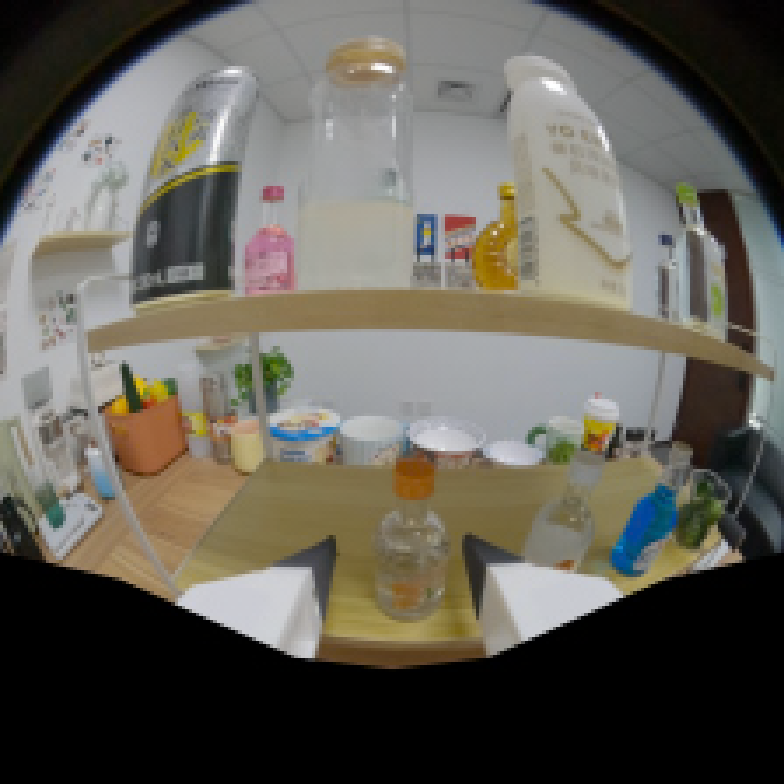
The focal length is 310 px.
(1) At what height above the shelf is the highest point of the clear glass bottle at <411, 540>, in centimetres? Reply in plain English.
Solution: Measured up from the shelf, the highest point of the clear glass bottle at <411, 540> is at 9.5 cm.
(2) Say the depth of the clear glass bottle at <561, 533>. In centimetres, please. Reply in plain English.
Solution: The clear glass bottle at <561, 533> has a depth from the camera of 12.5 cm.
